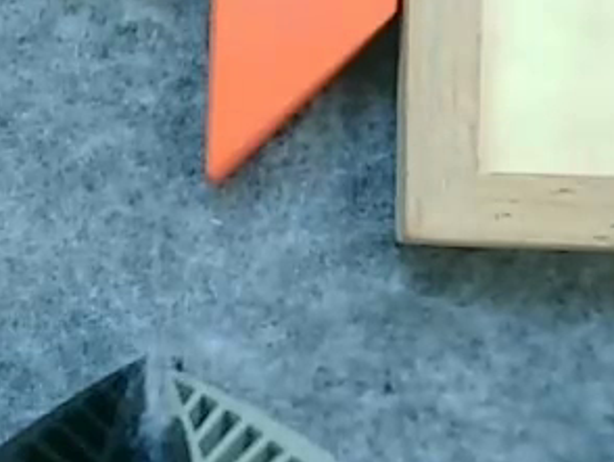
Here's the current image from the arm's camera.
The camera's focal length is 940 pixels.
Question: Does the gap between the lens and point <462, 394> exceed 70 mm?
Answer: yes

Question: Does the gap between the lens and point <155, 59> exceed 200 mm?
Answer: no

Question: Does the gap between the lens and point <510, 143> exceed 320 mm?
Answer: no

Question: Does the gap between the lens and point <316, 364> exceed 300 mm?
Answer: no

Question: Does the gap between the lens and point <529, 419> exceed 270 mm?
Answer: no

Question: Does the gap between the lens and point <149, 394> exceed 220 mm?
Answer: no

